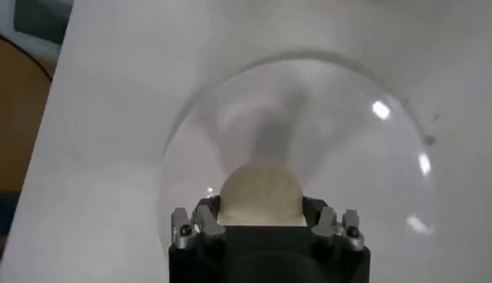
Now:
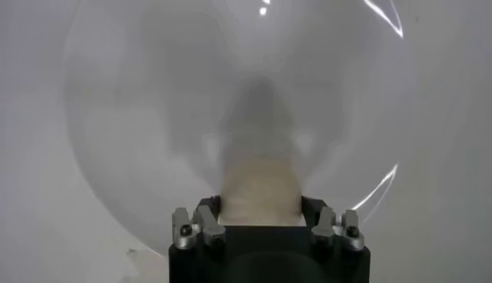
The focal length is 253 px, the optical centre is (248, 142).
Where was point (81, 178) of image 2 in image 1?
[149, 225]
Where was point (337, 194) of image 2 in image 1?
out of view
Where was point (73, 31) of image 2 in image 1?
[185, 120]
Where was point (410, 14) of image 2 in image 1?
[443, 167]
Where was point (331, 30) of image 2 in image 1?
[377, 165]
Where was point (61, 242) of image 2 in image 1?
[117, 271]
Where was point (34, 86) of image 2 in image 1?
[139, 146]
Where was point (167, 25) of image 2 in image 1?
[253, 130]
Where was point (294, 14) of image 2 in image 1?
[351, 146]
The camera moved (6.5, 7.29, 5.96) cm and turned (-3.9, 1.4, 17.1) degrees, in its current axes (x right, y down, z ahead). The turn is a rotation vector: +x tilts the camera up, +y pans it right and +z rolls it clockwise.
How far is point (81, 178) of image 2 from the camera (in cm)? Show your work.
Match in image 1: (149, 225)
Lens distortion: small
Without the rotation = (149, 225) rotated by (3.9, -1.4, -17.1) degrees = (170, 233)
Shift in x = 170 - 81 = 89 px
Pixels from centre = 170 - 248 = -78 px
Depth = (focal length * move right - pixels from centre * move ahead) / shift = (253 * 6.5 - (-78) * 5.96) / 89 = (1644.5 - (-464.88)) / 89 = 2109.38 / 89 = 23.7 cm
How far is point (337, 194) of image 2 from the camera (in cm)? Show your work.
Match in image 1: out of view, so can't triangulate
Depth by eye: about 26.4 cm
